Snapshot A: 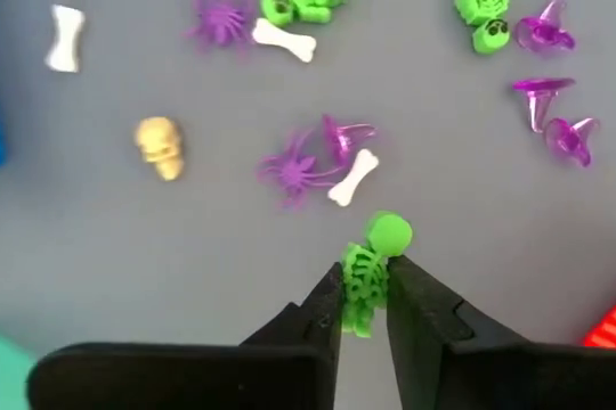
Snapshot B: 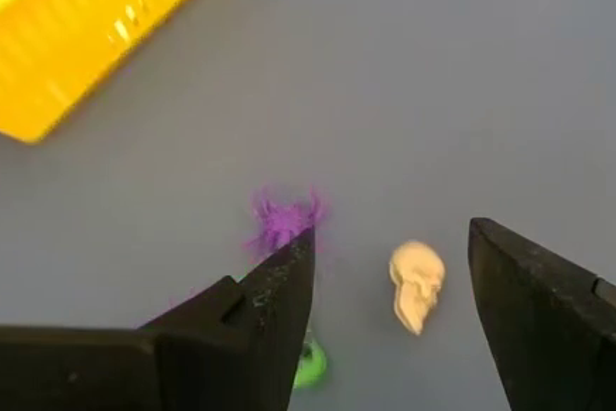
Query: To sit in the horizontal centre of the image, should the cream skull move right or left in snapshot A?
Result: right
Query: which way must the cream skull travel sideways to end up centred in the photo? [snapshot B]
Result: left
